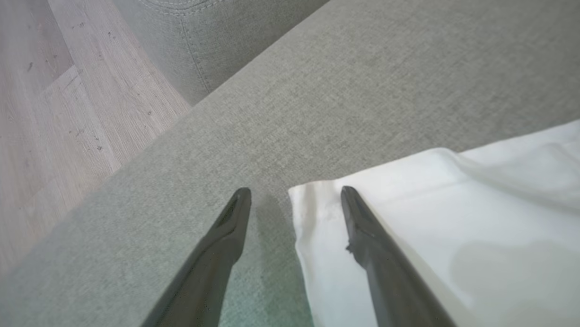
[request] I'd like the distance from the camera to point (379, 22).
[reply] About 5.5 inches
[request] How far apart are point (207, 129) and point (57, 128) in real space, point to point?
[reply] About 30.8 inches
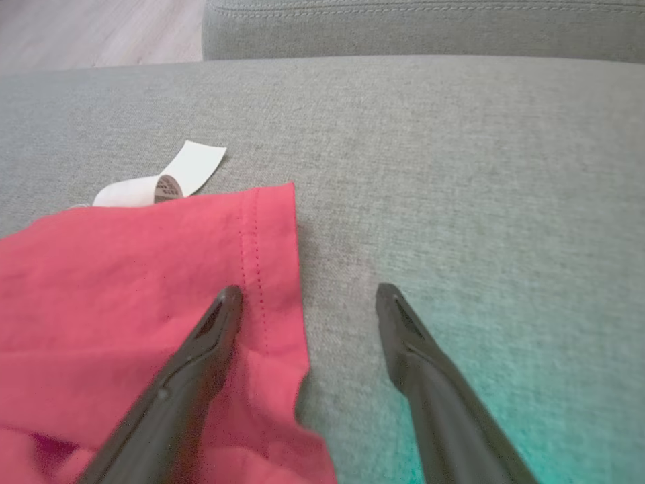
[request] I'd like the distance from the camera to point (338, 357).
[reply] About 3.7 inches
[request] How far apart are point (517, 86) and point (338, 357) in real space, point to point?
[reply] About 5.4 inches
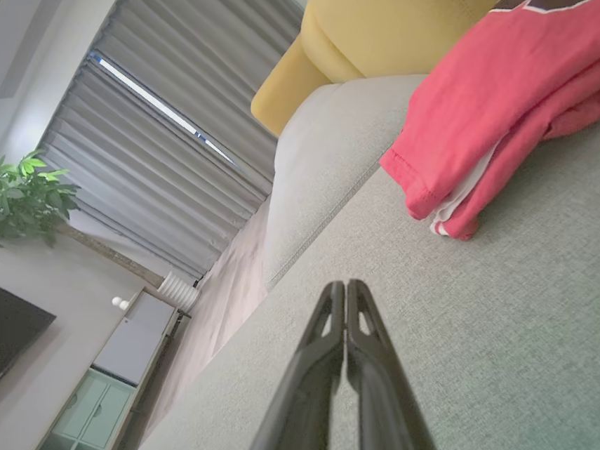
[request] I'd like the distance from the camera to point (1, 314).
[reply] About 94.4 inches
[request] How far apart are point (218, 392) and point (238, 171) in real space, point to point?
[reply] About 138.5 inches
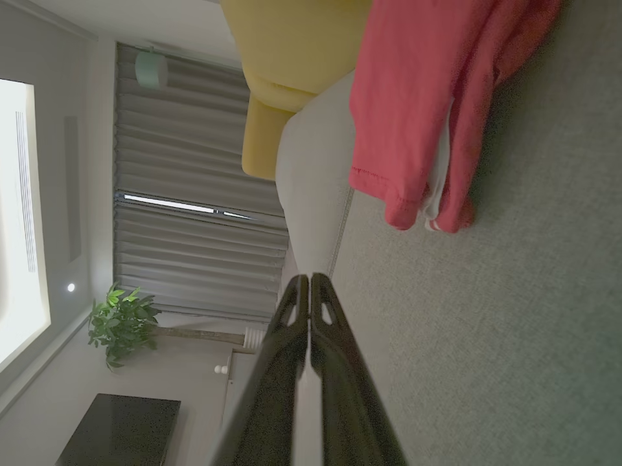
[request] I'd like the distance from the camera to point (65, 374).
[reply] About 107.8 inches
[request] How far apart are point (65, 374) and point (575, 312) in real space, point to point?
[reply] About 147.3 inches
